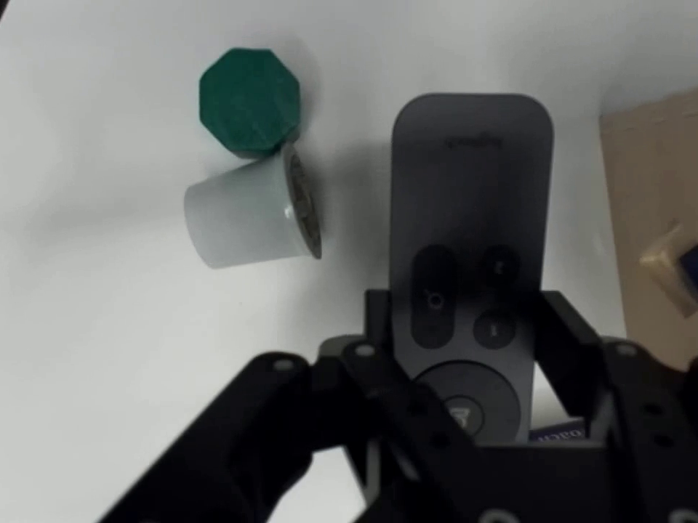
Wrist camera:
Question: In terms of width, is the white cylinder larger than 30 millimetres?
Options: No | Yes
Answer: Yes

Question: Which horizontal direction in the frame leads the dark grey remote control to the white cylinder?
Options: left | right
Answer: left

